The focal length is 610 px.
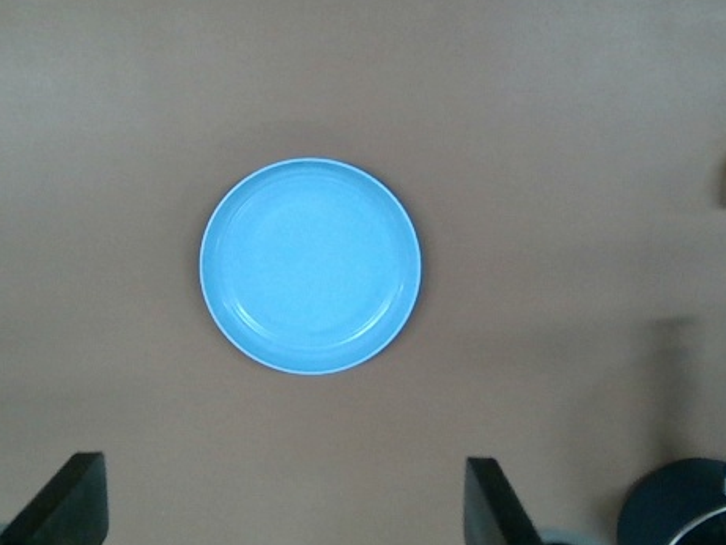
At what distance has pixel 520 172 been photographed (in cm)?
55.7

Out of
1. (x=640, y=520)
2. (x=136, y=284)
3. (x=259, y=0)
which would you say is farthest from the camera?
(x=640, y=520)

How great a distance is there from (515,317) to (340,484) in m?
0.24

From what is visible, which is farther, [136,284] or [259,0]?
[136,284]

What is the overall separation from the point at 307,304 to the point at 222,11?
27.1 centimetres

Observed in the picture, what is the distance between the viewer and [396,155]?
0.55 meters

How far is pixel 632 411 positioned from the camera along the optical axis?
61.2 cm

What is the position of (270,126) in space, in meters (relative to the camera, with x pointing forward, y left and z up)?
(0.538, 0.083, 0.131)

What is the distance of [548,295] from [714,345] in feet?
0.56

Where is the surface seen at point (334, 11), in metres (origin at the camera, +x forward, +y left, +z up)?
(0.520, 0.025, 0.227)

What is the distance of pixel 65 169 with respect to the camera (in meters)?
0.54

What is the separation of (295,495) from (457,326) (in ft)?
0.77

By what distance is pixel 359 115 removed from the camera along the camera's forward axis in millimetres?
540

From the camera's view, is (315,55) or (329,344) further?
(329,344)

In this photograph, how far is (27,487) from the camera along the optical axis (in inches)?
23.61

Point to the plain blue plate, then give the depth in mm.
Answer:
(311, 265), 557 mm

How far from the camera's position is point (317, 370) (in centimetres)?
56.5

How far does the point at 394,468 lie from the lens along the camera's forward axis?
61.2 centimetres
